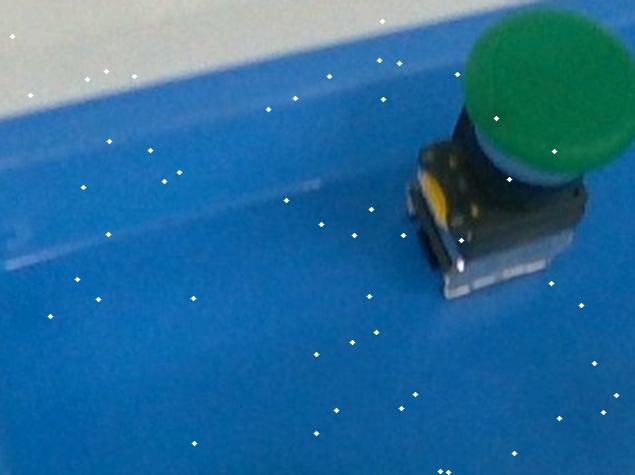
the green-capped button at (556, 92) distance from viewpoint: 19 cm.
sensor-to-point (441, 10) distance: 29 cm.
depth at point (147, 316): 24 cm.
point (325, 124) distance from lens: 24 cm.
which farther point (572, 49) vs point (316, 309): Point (316, 309).
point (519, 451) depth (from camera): 23 cm.
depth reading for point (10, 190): 23 cm.
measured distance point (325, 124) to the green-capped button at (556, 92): 7 cm.
